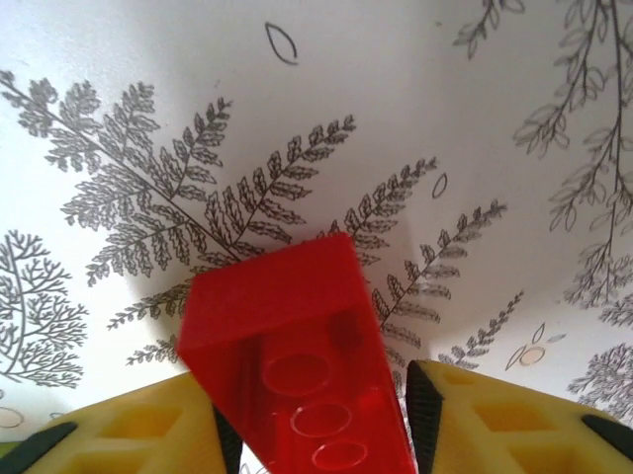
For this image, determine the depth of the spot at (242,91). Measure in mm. 61 millimetres.
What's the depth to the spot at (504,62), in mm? 64 millimetres.
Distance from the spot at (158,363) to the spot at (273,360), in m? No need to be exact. 0.05 metres.
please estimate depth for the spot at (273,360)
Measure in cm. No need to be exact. 6 centimetres.
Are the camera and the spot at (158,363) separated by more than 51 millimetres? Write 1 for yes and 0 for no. 1
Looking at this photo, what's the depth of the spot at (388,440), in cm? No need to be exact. 8 centimetres.
